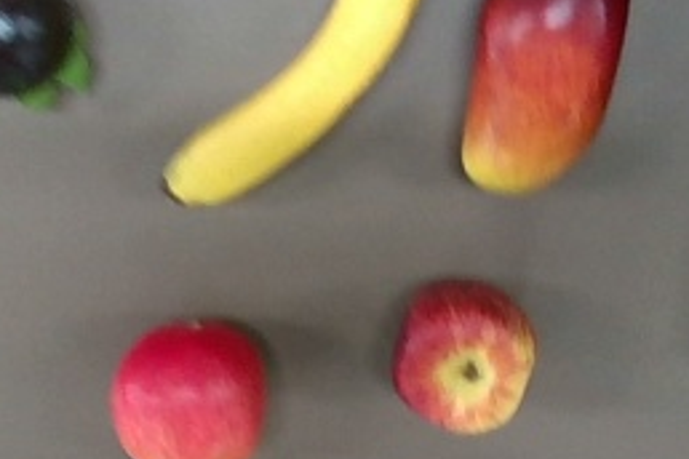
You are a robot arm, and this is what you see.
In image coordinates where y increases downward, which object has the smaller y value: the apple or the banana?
The banana
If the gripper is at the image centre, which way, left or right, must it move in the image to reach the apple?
Right
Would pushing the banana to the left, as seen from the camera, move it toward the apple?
No
